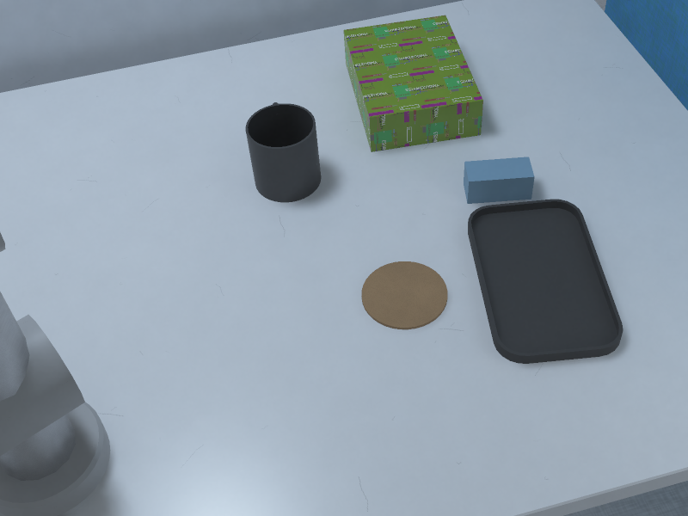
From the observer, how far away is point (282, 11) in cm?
148.9

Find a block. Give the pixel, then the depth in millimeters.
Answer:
(498,180), 1151 millimeters

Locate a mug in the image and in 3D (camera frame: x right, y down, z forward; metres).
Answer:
[286,163], at (-0.074, -0.121, 1.151)

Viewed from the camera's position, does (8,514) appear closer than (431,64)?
Yes

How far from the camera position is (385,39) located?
1.332m

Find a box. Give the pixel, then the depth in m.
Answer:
[412, 83], 1.256 m

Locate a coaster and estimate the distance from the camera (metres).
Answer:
(404,295), 1.077 metres

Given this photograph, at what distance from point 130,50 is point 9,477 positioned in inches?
31.28

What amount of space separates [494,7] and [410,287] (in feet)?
2.052

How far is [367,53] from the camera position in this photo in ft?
4.299

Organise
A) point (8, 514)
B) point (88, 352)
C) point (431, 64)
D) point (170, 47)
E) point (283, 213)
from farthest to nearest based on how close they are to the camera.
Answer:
point (170, 47) > point (431, 64) > point (283, 213) > point (88, 352) > point (8, 514)

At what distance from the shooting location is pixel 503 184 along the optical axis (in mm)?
1157

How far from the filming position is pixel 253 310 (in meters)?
1.081

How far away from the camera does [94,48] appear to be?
1449 mm

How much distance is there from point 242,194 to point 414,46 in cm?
34.5

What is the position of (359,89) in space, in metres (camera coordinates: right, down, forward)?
(0.022, -0.242, 1.280)

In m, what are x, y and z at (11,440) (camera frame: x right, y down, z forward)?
(-0.306, 0.168, 0.825)

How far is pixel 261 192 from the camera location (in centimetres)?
121.1

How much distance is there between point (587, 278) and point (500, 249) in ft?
0.367

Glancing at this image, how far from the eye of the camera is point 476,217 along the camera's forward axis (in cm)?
115.4

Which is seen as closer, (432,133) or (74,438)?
(74,438)
